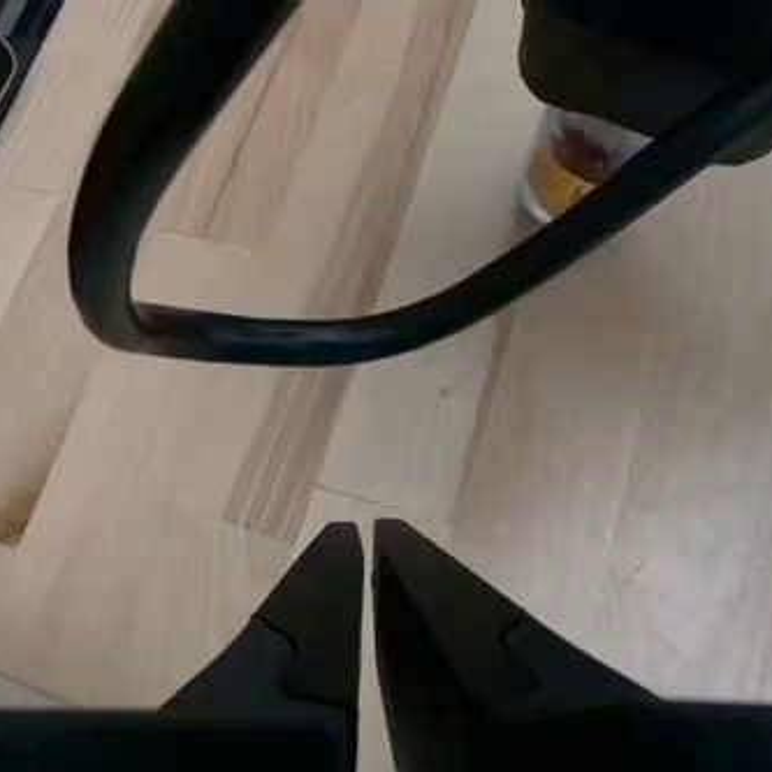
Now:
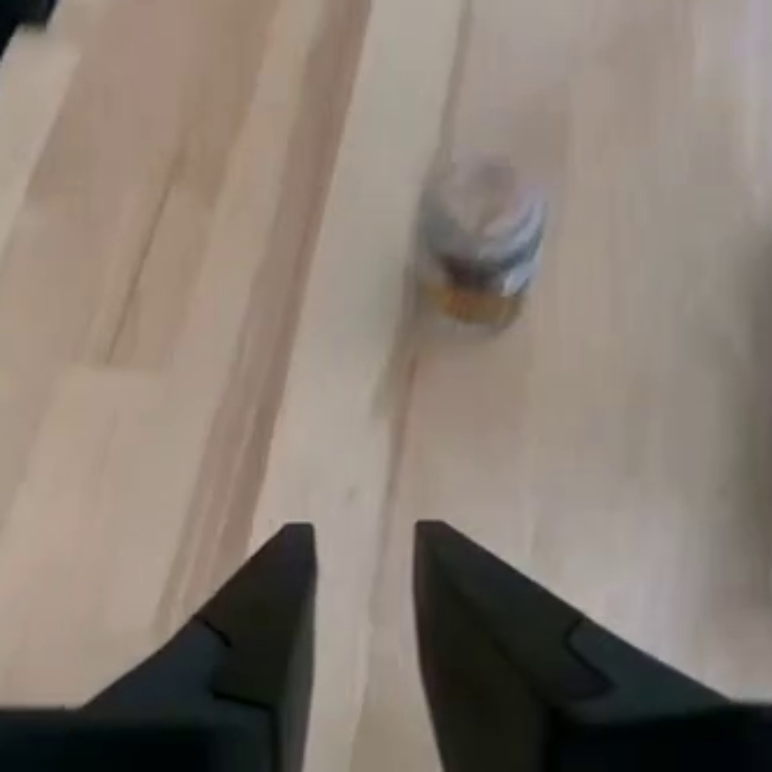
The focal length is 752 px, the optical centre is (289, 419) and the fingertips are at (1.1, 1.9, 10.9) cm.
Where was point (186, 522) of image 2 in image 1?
[272, 400]
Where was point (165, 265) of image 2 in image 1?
[270, 139]
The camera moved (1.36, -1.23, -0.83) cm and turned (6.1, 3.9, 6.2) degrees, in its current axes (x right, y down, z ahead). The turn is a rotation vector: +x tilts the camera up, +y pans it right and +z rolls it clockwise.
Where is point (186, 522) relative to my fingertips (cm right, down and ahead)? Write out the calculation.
Match in image 1: (272, 400)
Lens distortion: small
With the camera's turn undone = (272, 400) rotated by (-6.1, -3.9, -6.2) degrees = (223, 485)
Parallax in x = 223 - 186 = 37 px
Pixels from centre = 223 - 289 = -66 px
Depth = (focal length * move right - pixels from centre * move ahead) / parallax = (752 * 1.36 - (-66) * (-0.83)) / 37 = (1022.72 - 54.78) / 37 = 967.94 / 37 = 26.2 cm
Right of the camera = (x - centre x) * depth / focal length = (186 - 289) * 26.2 / 752 = -3.6 cm
Down from the camera = (y - centre y) * depth / focal length = (522 - 419) * 26.2 / 752 = 3.6 cm
From the fingertips = (right, down, depth) - fingertips = (-3.6, 3.6, 26.2) - (1.1, 1.9, 10.9) = (-4.7, 1.7, 15.3) cm
Between the fingers? no
